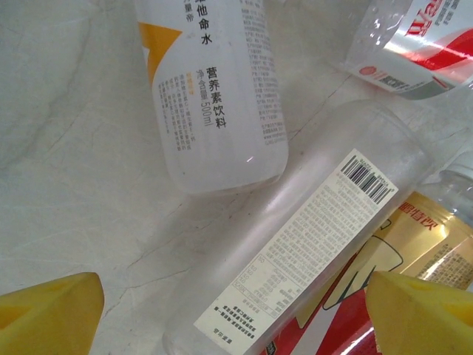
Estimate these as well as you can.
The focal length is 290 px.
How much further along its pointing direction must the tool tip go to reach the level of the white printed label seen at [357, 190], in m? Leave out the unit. 0.060
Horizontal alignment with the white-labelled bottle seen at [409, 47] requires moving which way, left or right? right
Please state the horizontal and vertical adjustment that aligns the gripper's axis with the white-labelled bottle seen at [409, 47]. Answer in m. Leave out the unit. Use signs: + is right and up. 0.086, 0.068
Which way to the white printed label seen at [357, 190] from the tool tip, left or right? right
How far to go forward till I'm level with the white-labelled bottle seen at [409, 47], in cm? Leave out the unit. 8.5
